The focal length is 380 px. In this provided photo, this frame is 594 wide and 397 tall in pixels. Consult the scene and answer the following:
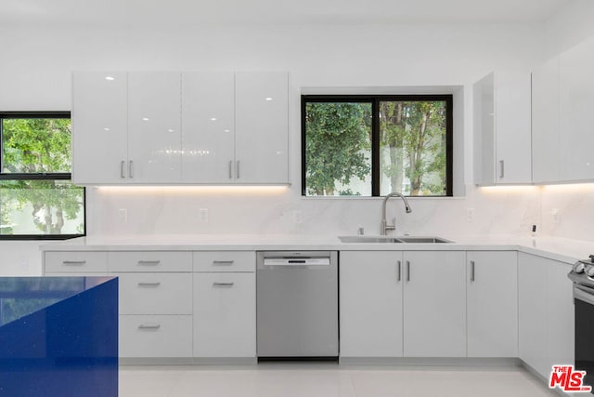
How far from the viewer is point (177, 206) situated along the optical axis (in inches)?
133

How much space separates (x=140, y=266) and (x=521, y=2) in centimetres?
355

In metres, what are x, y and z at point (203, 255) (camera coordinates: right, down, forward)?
(-0.68, 0.42, 2.77)

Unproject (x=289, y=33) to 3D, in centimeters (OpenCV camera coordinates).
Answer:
(-7, -145, 333)

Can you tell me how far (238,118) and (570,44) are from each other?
8.86 feet

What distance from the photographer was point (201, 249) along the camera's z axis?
9.08ft

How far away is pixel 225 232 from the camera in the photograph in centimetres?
337

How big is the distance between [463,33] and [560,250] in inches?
79.8

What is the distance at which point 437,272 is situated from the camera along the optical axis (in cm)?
273

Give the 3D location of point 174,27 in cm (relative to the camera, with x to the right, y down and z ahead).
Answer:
(-109, -151, 334)

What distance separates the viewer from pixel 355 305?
275 cm

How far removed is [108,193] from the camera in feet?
11.1

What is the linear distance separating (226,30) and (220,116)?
0.88 metres

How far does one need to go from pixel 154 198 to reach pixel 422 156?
248 centimetres

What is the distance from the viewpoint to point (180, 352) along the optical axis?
276cm

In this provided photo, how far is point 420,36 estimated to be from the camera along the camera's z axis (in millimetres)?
3334

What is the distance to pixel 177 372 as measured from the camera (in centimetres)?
271

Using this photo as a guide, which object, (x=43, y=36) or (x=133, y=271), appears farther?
(x=43, y=36)

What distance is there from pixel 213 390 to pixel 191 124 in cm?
195

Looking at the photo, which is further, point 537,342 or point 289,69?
point 289,69

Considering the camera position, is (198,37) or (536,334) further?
(198,37)
